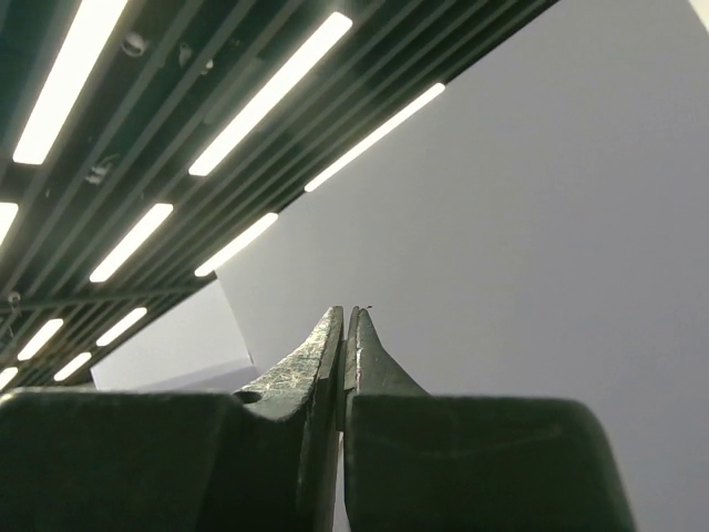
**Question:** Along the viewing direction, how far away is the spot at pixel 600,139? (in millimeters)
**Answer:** Approximately 679 mm.

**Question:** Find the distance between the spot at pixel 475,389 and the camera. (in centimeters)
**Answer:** 83.6 cm.

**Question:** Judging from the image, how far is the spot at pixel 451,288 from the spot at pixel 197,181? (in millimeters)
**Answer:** I get 2302 mm.

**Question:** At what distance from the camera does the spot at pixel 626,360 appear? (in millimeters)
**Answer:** 678 mm, roughly.

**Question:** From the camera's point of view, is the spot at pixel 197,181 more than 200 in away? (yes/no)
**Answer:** No.

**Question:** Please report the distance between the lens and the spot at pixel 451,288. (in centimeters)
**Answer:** The depth is 85.6 cm.

